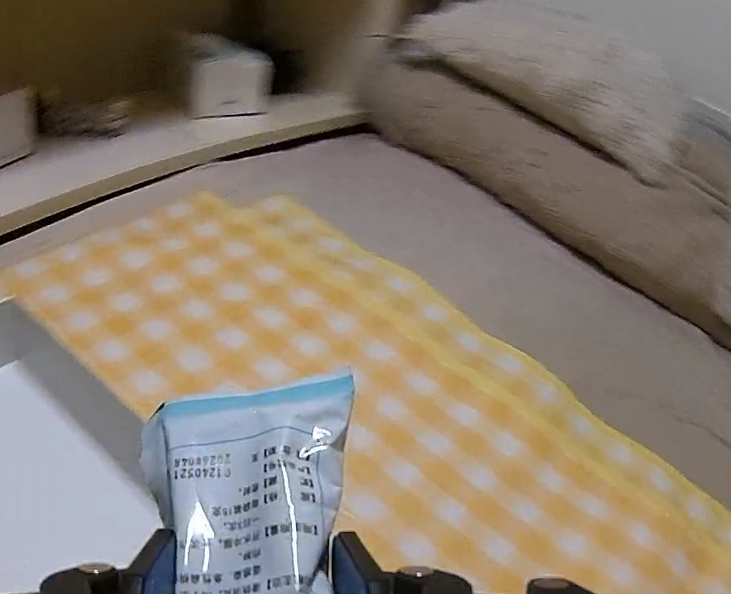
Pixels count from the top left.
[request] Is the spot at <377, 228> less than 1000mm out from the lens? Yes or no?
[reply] yes
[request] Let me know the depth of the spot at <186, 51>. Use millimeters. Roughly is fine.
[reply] about 716mm
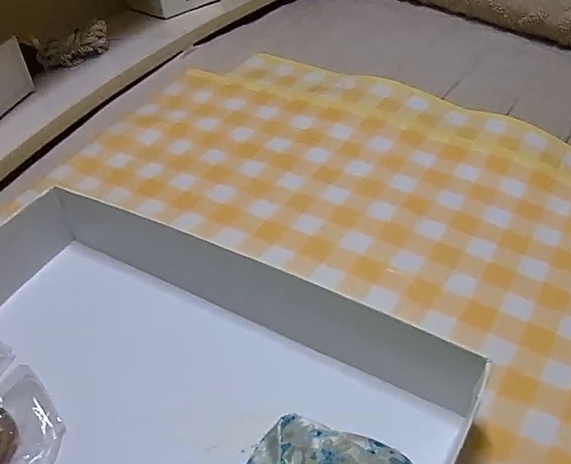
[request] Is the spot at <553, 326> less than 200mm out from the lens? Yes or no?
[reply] no
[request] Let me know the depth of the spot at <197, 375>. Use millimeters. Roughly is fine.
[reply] about 308mm
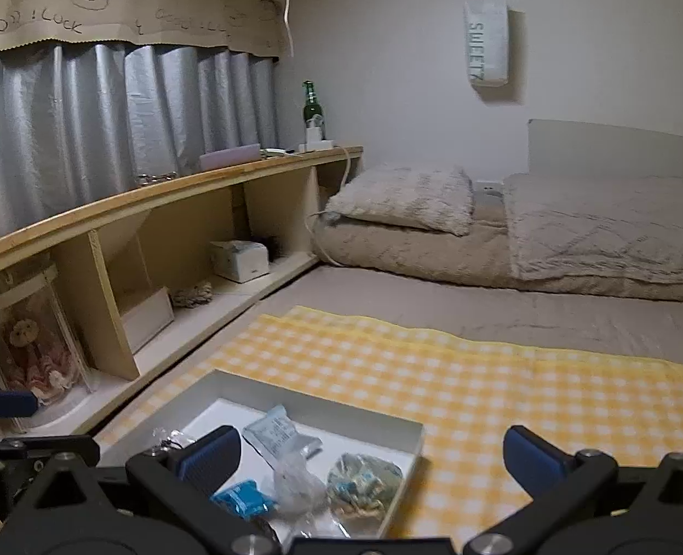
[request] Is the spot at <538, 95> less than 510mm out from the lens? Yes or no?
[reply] no
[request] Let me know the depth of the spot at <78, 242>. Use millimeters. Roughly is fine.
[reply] about 525mm
